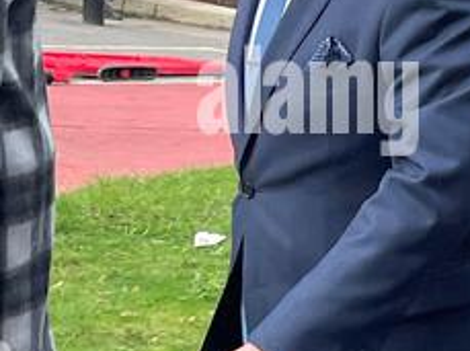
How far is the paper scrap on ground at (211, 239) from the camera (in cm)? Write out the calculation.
Endpoints: (193, 239), (225, 239)
Actual size ≈ 13.6 cm
Size in the image = 225 - 193 = 32 px
Focal length ≈ 2420 px
Depth = focal length · actual size / size in the image = 2420 · 13.6 / 32 = 1028.5 cm
